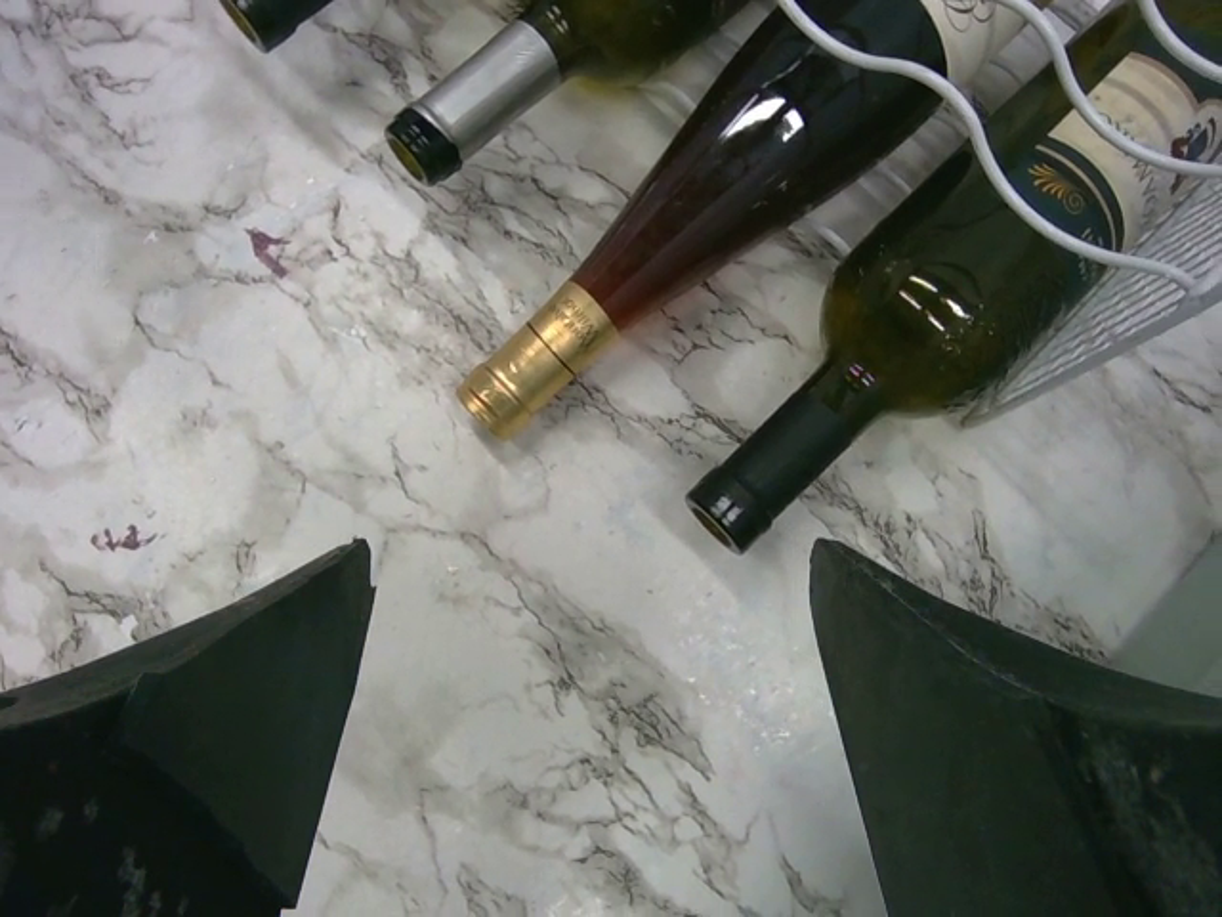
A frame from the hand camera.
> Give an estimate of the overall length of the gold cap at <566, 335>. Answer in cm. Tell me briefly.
6.2 centimetres or so.
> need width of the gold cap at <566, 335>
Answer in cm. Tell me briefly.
Best guess: 2.7 centimetres.
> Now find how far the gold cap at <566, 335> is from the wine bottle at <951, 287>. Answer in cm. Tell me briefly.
Close to 13.8 centimetres.
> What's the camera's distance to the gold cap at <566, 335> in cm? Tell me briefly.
28.1 centimetres from the camera.
